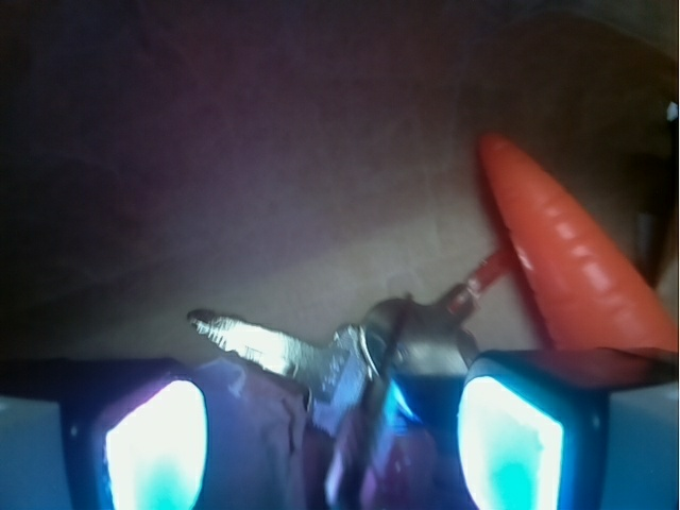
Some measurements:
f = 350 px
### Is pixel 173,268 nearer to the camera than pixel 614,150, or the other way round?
Pixel 173,268

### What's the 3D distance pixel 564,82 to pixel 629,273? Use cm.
5.0 cm

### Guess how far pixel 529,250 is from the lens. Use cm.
7.7 cm

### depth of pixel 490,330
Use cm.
8.4 cm

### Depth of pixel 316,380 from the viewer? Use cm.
7.6 cm

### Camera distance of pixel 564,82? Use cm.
8.3 cm

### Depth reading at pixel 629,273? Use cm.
6.8 cm

